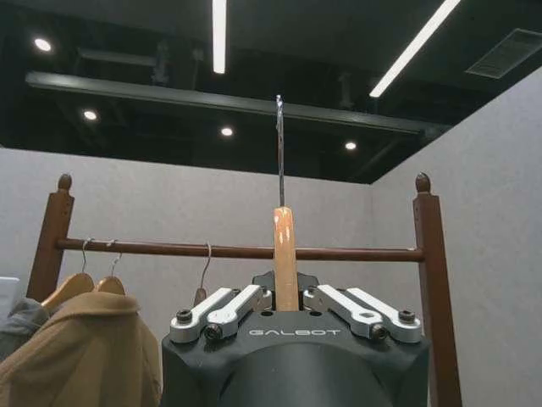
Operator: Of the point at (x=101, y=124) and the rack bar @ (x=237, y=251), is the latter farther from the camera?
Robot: Nope.
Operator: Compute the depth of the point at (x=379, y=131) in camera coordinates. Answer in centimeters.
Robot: Approx. 446.2 centimeters.
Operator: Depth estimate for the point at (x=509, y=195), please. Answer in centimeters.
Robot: Approx. 132.9 centimeters.
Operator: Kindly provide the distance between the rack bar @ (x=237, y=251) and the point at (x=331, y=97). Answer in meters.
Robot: Approx. 4.308 meters.
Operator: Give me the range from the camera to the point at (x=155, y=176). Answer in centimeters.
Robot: Approx. 229.2 centimeters.
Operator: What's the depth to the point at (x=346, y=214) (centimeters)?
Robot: Approx. 248.6 centimeters.
